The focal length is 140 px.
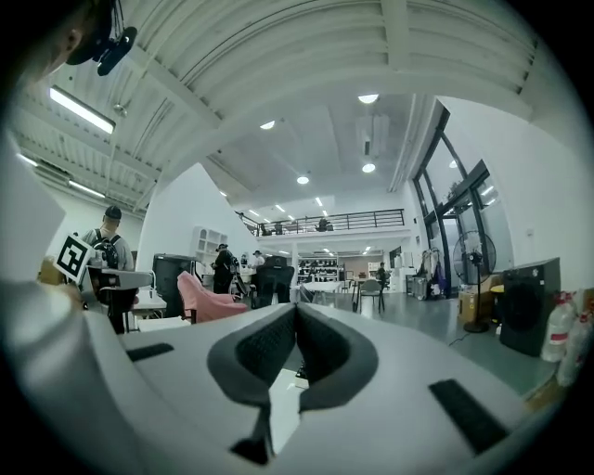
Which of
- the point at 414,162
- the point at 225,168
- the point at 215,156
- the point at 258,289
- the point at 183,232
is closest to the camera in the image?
the point at 258,289

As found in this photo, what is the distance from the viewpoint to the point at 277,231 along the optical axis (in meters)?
7.328

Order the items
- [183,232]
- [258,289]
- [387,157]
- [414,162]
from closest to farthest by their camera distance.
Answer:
[258,289] < [183,232] < [414,162] < [387,157]

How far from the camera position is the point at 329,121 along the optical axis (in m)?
3.774

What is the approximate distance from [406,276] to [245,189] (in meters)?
8.846

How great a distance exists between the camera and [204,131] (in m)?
1.201

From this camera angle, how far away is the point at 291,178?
21.931 ft

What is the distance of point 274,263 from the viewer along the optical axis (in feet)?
5.866

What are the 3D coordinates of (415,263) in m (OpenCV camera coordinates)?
(4.435, 1.033, 4.262)

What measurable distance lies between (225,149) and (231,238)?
3965mm

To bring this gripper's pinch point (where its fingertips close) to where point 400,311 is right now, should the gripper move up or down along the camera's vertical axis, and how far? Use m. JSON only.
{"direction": "down", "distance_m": 1.614}

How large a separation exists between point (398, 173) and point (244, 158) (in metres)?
6.373

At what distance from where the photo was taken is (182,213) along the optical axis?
265.4cm

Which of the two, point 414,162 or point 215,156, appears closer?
point 414,162

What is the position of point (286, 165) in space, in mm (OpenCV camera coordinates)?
(-471, -3146, 5891)

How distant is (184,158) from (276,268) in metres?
1.954

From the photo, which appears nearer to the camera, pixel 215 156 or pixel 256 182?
pixel 215 156

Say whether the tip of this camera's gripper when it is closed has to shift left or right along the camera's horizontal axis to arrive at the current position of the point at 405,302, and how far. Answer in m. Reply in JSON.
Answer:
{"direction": "right", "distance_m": 2.941}

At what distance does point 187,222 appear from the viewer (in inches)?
109.19

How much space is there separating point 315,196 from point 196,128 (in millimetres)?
6112

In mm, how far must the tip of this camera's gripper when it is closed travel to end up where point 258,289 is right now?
1883

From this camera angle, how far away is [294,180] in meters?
6.760

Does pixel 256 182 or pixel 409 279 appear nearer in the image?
pixel 409 279

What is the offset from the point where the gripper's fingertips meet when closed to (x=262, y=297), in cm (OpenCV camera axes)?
(-44.8, 76.3, 161.7)

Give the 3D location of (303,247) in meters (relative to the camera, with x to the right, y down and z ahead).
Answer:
(0.317, 0.601, 7.077)

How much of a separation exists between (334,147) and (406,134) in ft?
8.653

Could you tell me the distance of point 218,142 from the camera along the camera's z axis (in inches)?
50.46
